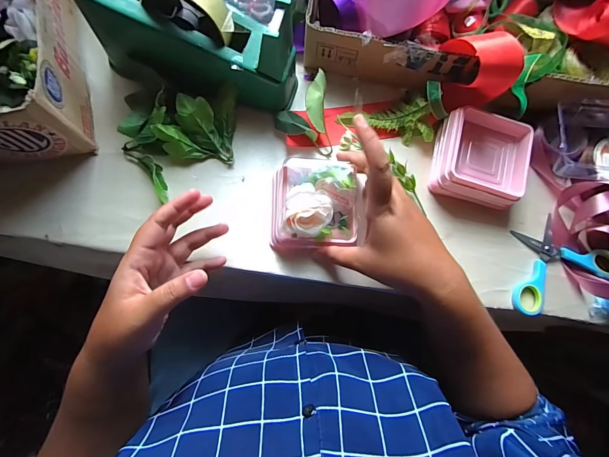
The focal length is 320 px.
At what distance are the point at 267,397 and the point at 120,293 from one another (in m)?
0.15

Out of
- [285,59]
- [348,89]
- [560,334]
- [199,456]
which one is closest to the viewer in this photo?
[199,456]

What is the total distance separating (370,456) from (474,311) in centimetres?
15.1

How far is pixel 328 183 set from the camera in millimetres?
335

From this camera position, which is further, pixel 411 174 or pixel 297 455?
pixel 411 174

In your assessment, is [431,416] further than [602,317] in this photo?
No

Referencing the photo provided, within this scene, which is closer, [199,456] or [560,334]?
[199,456]

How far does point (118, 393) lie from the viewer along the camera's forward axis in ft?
0.93

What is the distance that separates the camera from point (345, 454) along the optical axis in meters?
0.23

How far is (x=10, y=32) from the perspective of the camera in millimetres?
331

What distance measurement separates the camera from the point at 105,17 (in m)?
0.34

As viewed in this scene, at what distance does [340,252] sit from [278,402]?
0.476ft

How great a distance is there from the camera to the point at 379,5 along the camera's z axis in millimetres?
346

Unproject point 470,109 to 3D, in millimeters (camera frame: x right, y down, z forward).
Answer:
(178, -126, 357)

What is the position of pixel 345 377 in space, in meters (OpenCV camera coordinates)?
(0.036, 0.134, 0.283)

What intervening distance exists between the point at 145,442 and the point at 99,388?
65mm

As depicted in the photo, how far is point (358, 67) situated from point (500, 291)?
301 millimetres

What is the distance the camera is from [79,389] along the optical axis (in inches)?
10.83

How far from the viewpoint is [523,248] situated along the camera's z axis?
14.44 inches

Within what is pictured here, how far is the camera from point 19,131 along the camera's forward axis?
0.30 metres

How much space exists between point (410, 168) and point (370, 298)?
0.917 feet

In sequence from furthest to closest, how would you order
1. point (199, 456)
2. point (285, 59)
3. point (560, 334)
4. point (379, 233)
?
point (560, 334)
point (285, 59)
point (379, 233)
point (199, 456)

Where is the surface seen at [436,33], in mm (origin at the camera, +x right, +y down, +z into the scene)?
(149, -220, 382)
